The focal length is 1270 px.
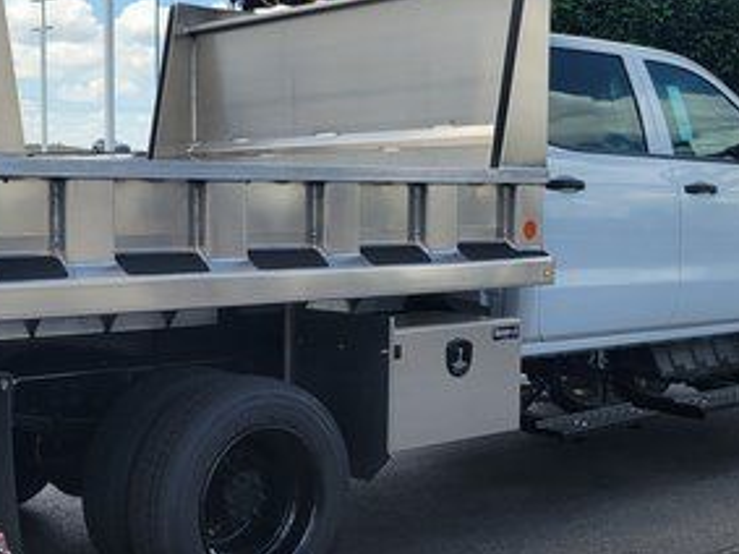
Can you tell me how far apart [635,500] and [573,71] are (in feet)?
6.84

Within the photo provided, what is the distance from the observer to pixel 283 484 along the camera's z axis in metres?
4.60

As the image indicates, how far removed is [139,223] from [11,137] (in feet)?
1.63

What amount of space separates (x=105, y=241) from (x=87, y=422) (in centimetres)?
90

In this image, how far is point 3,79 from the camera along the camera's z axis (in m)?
3.69

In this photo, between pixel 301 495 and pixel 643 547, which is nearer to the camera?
pixel 301 495

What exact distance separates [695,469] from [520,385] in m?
1.90

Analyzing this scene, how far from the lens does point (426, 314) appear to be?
5.21 m

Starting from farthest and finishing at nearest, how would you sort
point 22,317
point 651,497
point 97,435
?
point 651,497 → point 97,435 → point 22,317

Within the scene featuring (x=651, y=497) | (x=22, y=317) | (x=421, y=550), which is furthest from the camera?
(x=651, y=497)

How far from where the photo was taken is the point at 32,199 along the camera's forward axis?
3.69 m

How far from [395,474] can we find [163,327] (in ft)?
8.90

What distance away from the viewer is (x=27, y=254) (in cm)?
370

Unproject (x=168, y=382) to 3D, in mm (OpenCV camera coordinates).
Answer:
(-700, 368, 4353)

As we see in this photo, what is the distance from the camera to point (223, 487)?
175 inches

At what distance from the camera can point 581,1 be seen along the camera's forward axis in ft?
47.3

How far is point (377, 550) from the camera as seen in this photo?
5.37 metres

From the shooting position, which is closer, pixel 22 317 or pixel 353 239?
pixel 22 317

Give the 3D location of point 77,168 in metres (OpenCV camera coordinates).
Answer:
(-0.86, -0.32, 3.69)

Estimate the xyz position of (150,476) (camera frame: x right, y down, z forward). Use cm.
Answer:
(-72, 66, 409)

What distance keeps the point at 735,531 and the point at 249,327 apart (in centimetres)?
246

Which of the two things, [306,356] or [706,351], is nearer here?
[306,356]

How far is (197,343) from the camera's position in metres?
4.69
